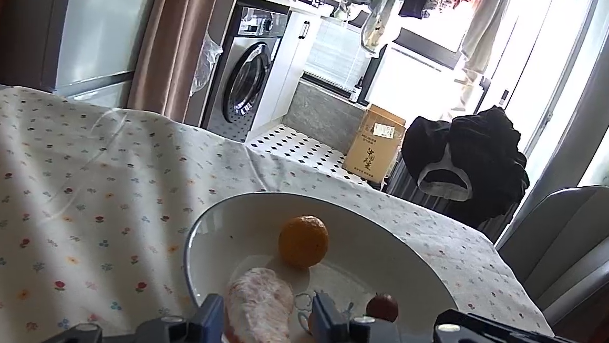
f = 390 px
**width of the large orange seen at (305, 239) (m)? Number only.**
0.037

**Not the pixel distance, the real one: how far is the large orange seen at (305, 239) from the white bowl seen at (231, 239) (m)? Number only.**
0.054

**Quick one: depth of the white bowl seen at (231, 239) (m)? Number only.**
0.279

